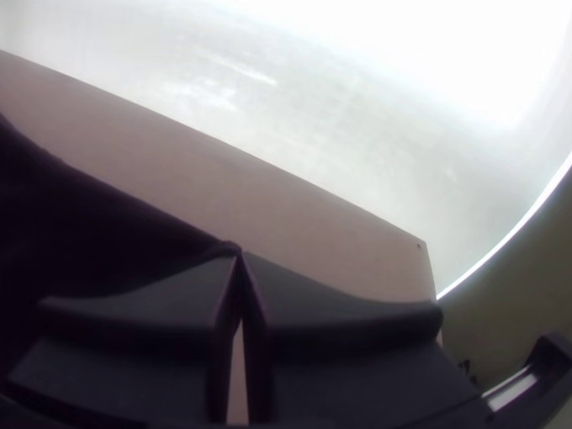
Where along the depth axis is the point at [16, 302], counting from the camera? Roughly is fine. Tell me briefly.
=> Looks like 12 centimeters.
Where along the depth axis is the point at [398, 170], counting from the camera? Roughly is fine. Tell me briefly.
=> Looks like 47 centimeters.
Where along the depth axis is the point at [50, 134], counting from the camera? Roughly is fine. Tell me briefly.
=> Looks like 23 centimeters.
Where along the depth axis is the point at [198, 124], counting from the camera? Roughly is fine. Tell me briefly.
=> Looks like 47 centimeters.
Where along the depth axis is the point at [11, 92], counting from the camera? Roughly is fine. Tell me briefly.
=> Looks like 23 centimeters.
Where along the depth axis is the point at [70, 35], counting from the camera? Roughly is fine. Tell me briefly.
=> Looks like 36 centimeters.
